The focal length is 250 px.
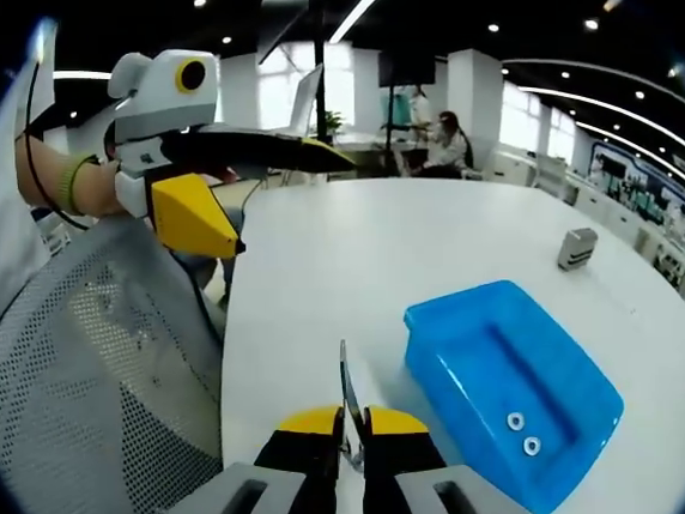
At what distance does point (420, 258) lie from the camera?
0.331 m

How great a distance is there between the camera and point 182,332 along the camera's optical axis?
17.4 cm

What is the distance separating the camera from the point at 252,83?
122.80 inches

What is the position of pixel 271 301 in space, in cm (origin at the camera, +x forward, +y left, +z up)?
(26.1, 7.7, -4.7)

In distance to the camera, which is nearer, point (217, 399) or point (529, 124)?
point (217, 399)

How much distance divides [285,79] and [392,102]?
272.2 centimetres

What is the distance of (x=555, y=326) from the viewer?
14.4 cm

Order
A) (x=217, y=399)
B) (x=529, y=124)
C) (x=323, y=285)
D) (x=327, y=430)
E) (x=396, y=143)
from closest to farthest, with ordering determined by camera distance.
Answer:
(x=327, y=430)
(x=217, y=399)
(x=323, y=285)
(x=396, y=143)
(x=529, y=124)

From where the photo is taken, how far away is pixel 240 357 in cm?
19.4

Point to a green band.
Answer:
(73, 183)

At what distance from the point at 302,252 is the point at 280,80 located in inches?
162.00

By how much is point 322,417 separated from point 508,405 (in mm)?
157

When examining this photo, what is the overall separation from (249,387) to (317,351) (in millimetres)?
66

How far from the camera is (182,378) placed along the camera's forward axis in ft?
0.479

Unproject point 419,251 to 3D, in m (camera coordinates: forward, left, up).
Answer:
(0.348, -0.109, 0.010)

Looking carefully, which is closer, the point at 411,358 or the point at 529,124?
the point at 411,358

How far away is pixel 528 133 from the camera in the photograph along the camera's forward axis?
374.5cm

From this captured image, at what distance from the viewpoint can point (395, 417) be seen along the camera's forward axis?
3.33 inches
